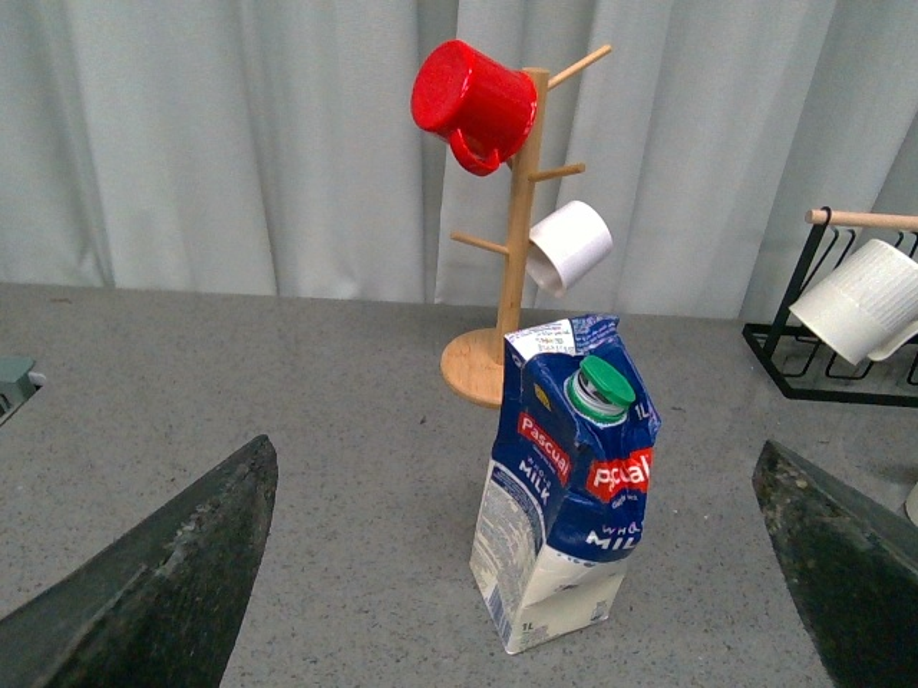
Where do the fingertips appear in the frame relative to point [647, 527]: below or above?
Above.
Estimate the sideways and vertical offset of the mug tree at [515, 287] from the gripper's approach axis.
Right: 0.044 meters, down: 0.146 meters.
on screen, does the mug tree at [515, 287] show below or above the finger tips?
Above.
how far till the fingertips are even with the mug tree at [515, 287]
Approximately 0.412 meters.
